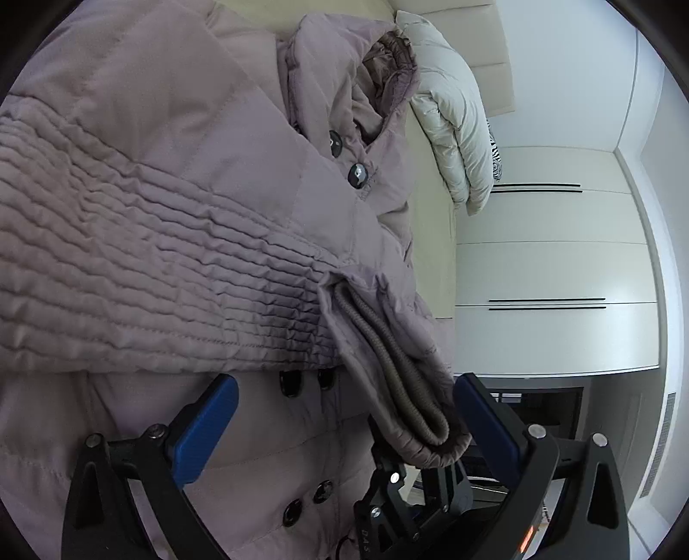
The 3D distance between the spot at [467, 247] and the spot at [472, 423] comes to 80 inches.
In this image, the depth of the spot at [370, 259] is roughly 9 inches.
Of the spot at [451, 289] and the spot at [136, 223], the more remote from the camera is the spot at [451, 289].
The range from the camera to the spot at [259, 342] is 5 inches.
